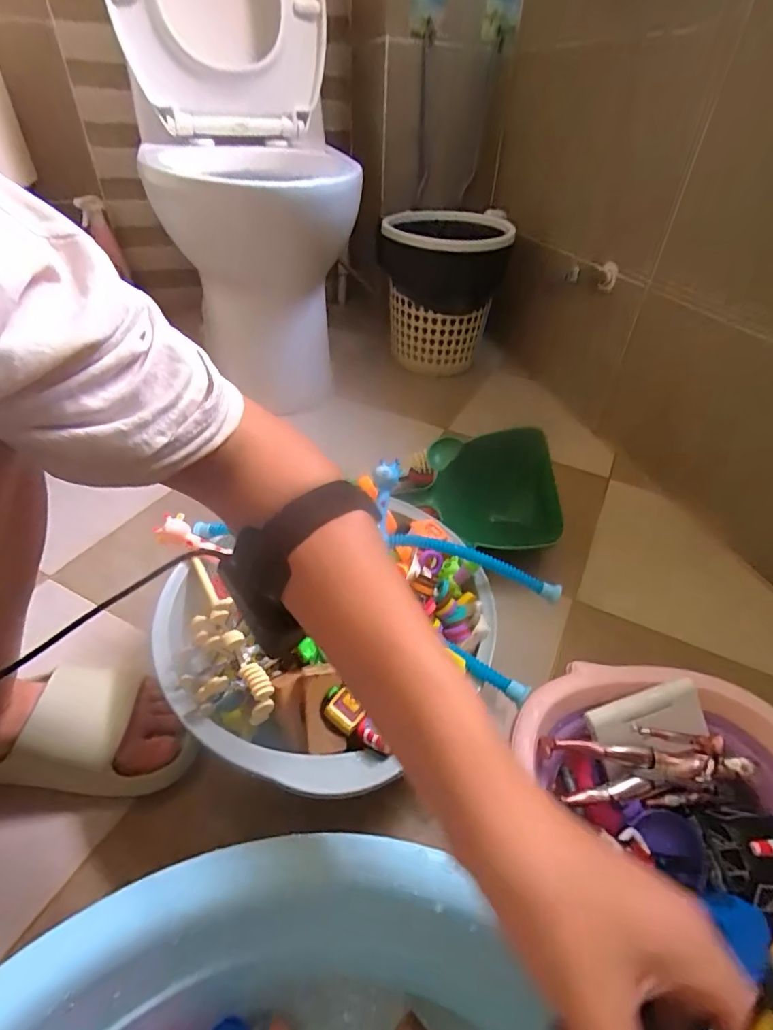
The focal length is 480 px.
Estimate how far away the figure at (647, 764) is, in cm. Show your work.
Opposite edges: (539, 743), (755, 772)
Actual size ≈ 17.7 cm
Size in pixels = √((755 - 539)² + (772 - 743)²) = 218 px
Distance from the camera = focal length · actual size / size in pixels = 480 · 17.7 / 218 = 39.0 cm
